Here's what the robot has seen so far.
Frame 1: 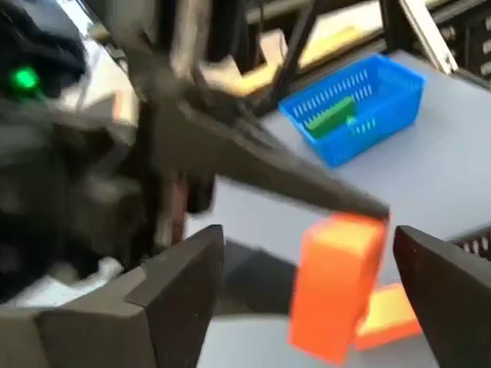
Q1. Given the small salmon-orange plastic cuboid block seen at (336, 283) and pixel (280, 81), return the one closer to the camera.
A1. the small salmon-orange plastic cuboid block seen at (336, 283)

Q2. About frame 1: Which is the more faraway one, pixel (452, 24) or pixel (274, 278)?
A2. pixel (452, 24)

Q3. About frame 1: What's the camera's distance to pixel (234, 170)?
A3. about 11.0 centimeters

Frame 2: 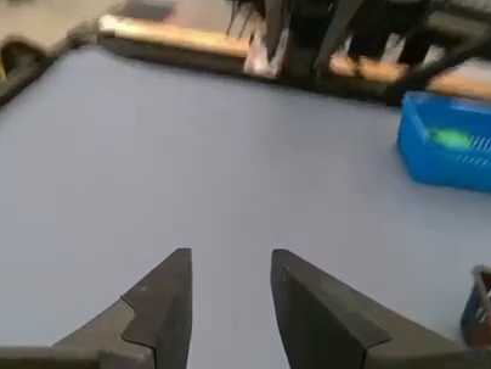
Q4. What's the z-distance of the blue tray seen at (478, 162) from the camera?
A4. about 45.7 centimeters

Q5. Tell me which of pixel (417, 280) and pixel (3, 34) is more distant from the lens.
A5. pixel (3, 34)

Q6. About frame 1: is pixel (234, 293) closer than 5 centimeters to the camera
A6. no

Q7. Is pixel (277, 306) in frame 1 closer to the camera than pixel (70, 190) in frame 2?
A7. yes

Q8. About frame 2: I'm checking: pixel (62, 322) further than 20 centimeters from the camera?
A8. yes

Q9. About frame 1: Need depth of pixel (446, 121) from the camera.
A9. about 37.6 centimeters

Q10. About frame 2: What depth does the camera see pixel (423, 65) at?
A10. about 60.1 centimeters

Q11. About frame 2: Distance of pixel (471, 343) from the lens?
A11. about 30.0 centimeters

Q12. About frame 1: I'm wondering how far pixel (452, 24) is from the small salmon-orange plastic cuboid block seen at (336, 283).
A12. about 61.0 centimeters

